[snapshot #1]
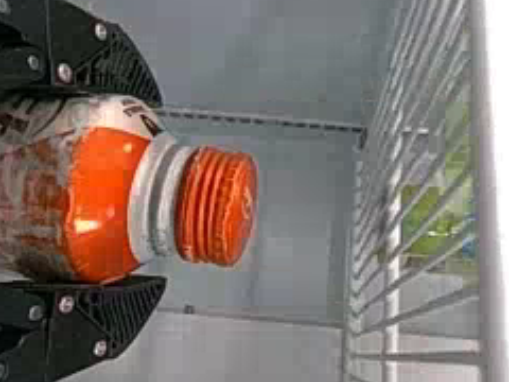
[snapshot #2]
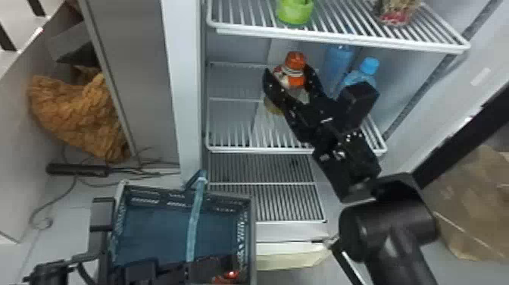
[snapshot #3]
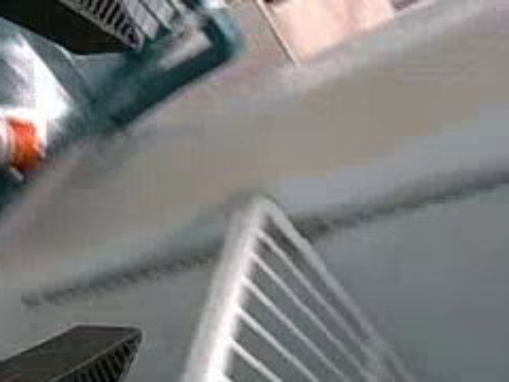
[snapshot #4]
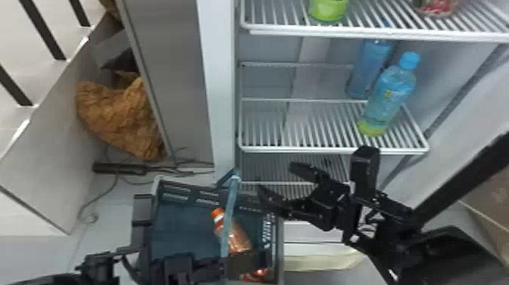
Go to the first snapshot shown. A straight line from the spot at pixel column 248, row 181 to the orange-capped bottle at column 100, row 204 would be 1.9 inches long.
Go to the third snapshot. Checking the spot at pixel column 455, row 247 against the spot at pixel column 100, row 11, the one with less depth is the spot at pixel column 100, row 11.
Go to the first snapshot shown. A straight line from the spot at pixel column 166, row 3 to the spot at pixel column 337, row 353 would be 12.4 inches long.
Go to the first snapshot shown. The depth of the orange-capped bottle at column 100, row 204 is 5.8 inches.
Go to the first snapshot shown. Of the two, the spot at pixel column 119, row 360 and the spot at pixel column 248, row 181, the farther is the spot at pixel column 119, row 360.
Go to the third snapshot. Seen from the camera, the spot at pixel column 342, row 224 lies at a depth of 11.2 inches.
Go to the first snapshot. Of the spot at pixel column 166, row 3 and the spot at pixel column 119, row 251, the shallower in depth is the spot at pixel column 119, row 251.
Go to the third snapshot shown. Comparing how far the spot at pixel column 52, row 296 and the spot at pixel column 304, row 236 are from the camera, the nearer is the spot at pixel column 304, row 236.
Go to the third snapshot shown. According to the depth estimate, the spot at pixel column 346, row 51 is 9.3 inches from the camera.
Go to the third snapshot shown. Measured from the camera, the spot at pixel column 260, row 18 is 36.7 inches away.
